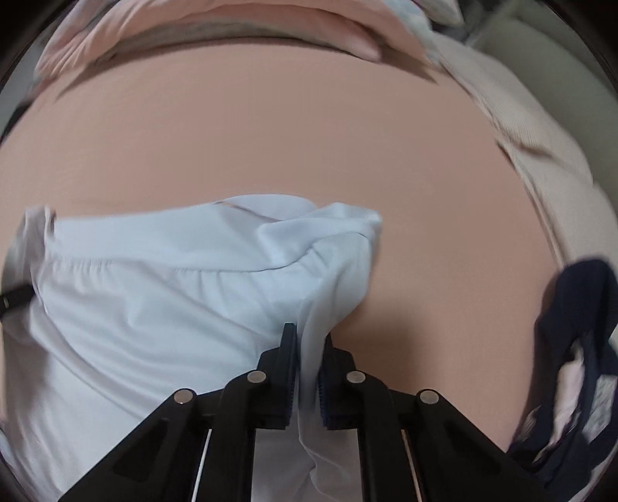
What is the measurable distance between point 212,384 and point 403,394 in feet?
0.301

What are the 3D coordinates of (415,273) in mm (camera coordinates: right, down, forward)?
(71, 4, 150)

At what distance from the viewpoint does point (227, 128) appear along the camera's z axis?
17.6cm

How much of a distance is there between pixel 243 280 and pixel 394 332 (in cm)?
9.4

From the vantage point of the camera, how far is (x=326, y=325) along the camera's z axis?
0.114 meters

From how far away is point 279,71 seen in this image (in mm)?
226

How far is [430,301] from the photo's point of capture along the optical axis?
0.475ft

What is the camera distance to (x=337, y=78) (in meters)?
0.232

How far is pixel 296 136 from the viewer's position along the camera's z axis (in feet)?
0.591

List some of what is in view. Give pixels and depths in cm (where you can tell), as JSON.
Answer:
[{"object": "peach sheet", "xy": [293, 128], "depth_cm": 18.4}, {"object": "dark garment", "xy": [571, 309]}, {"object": "pale ribbed cover", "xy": [541, 146]}, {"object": "pink pillow", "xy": [247, 23]}]

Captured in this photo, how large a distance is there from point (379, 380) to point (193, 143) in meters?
0.213

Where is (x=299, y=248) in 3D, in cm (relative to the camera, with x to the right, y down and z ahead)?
(-0.5, -1.1, 13.4)

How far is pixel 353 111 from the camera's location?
0.206m

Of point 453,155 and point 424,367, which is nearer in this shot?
point 424,367

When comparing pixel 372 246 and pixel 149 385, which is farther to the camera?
pixel 372 246

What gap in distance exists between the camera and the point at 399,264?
151mm

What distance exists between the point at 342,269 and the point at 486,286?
13.1cm

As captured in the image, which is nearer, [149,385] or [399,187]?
[149,385]
